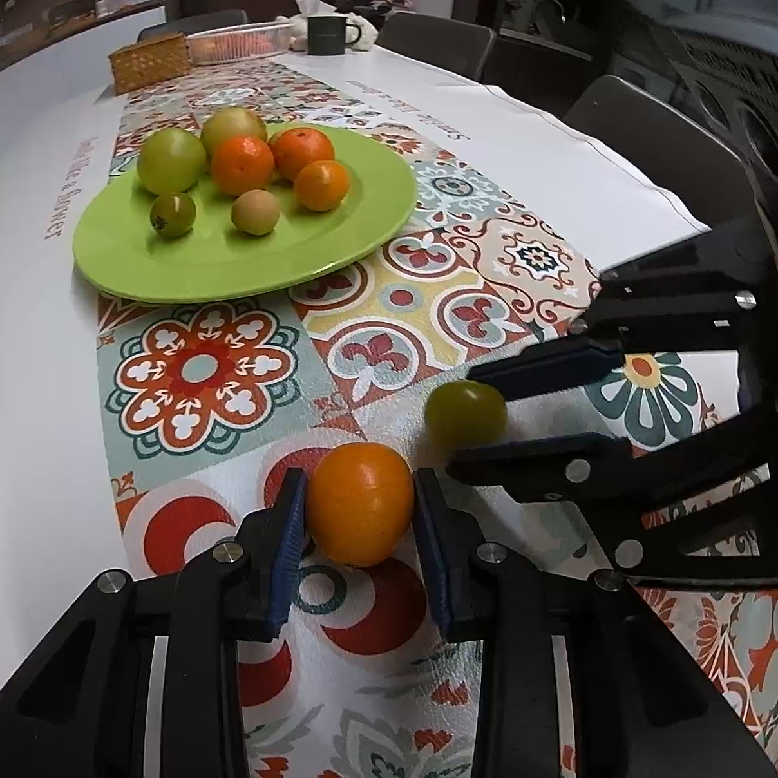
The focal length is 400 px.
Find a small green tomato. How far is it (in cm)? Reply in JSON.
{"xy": [464, 418], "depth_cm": 12.1}
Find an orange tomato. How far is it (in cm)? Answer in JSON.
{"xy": [360, 514], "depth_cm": 9.7}
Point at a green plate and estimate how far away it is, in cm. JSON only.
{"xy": [235, 270], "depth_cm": 17.2}
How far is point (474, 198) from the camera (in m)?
0.250
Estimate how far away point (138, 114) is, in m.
0.392
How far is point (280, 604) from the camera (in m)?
0.069
